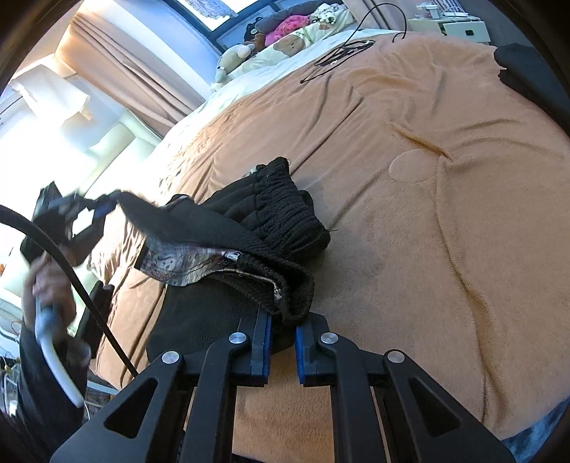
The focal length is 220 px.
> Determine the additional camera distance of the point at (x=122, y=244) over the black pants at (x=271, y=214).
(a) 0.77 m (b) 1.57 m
(a)
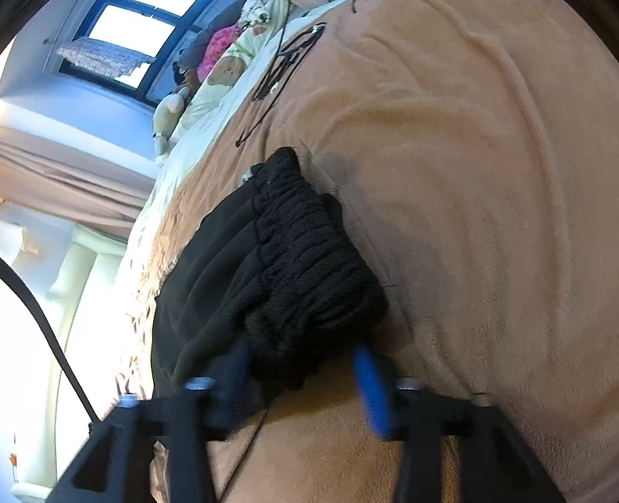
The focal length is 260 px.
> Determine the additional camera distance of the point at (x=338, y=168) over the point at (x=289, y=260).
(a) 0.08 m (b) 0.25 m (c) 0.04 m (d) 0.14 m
(a)
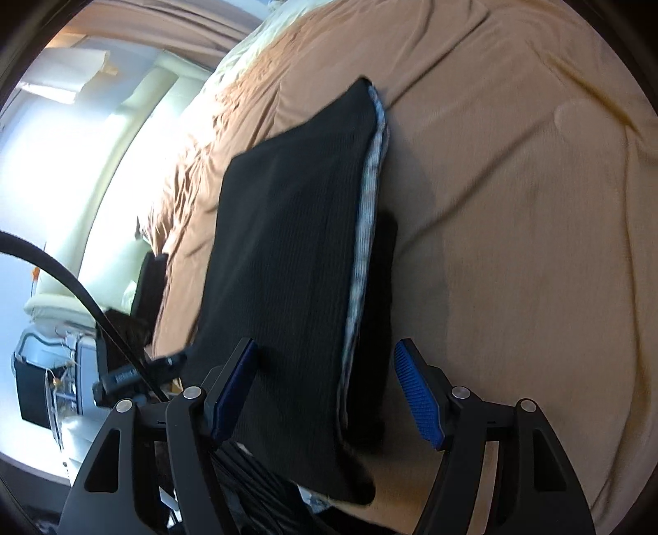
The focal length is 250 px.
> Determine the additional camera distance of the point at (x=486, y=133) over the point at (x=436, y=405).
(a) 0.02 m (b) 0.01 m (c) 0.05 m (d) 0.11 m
(c)
